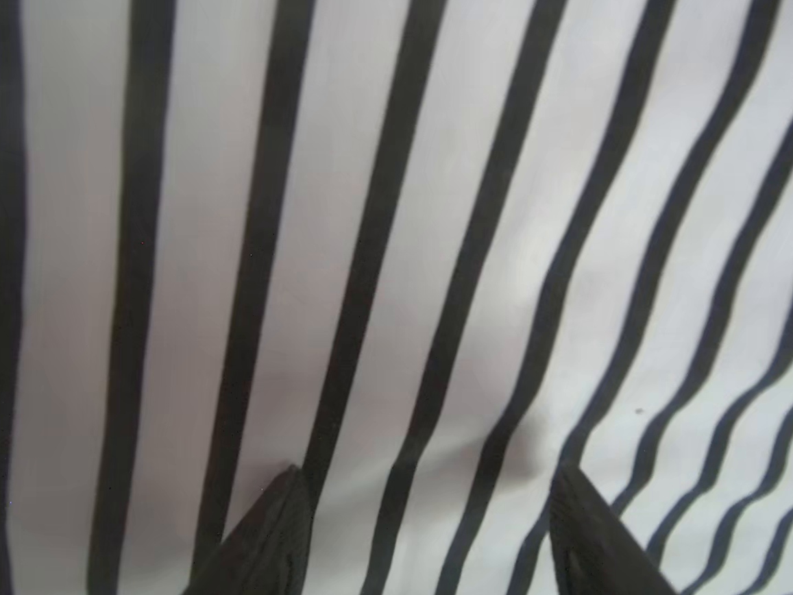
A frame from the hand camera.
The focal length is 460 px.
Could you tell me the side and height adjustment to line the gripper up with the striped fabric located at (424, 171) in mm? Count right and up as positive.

(+2, +63)

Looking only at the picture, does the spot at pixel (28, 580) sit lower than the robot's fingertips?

yes

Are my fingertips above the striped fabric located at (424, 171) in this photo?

no

